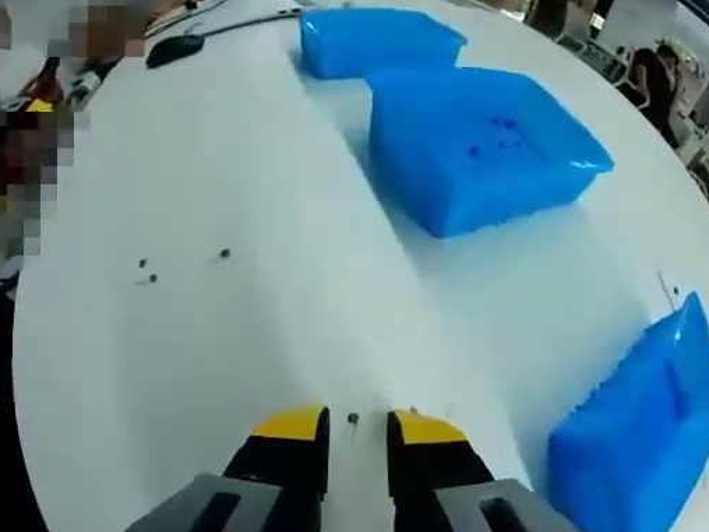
**How far off is the tiny dark resistor near (352, 419) from whoever took this picture?
(A) 7.3 cm
(B) 12.2 cm
(C) 20.6 cm
(D) 34.6 cm**
B

**Which is nearer in depth, the spot at (316, 409) or the spot at (257, 151)?
(A) the spot at (316, 409)
(B) the spot at (257, 151)**
A

**Check whether the distance from the camera to the spot at (168, 164) is below 40 cm.
(A) No
(B) Yes**
B

**What's the z-distance of the spot at (144, 140) from the camera?
(A) 52.4 cm
(B) 32.8 cm
(C) 20.5 cm**
C

**Estimate how far the tiny dark resistor near (352, 419) lies from the spot at (429, 74) in the physical scene.
(A) 40.9 cm
(B) 6.7 cm
(C) 12.3 cm
(D) 22.4 cm**
D

**What's farther from the viewpoint: the spot at (418, 307) or the spot at (429, 74)?
(A) the spot at (429, 74)
(B) the spot at (418, 307)**
A

**How far are the spot at (144, 140) and the spot at (168, 164) from each other?
(A) 12.7 cm
(B) 6.3 cm**
B

